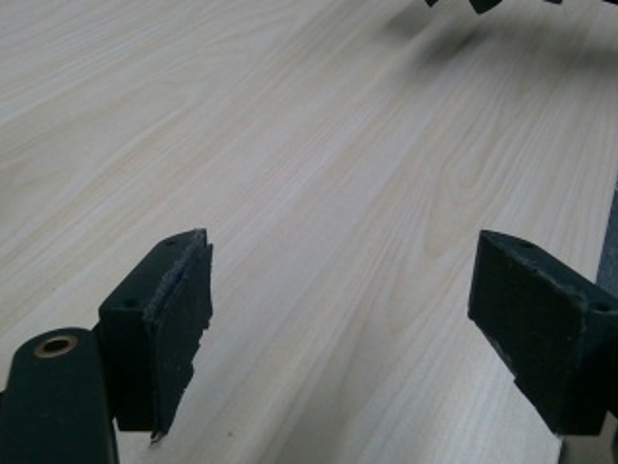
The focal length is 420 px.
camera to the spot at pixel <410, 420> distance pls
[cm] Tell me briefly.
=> Estimated at 14.5 cm.
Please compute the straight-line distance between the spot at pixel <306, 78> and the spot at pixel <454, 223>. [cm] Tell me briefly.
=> approx 13.3 cm
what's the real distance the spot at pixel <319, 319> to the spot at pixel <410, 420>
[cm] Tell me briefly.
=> Just about 4.8 cm.
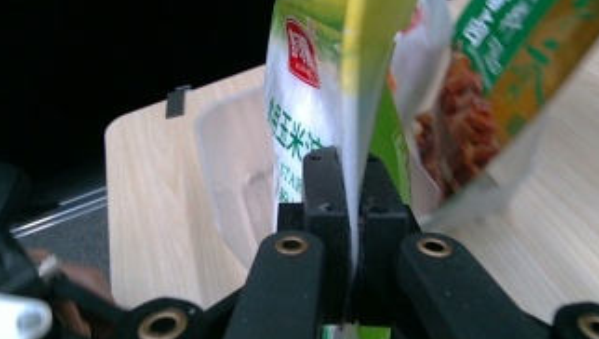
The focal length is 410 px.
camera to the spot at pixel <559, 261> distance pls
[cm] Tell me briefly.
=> Estimated at 29.8 cm.
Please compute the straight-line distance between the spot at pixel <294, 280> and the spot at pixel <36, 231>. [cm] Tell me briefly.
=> approx 140.7 cm
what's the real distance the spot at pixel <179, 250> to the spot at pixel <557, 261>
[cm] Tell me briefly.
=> Just about 30.0 cm.
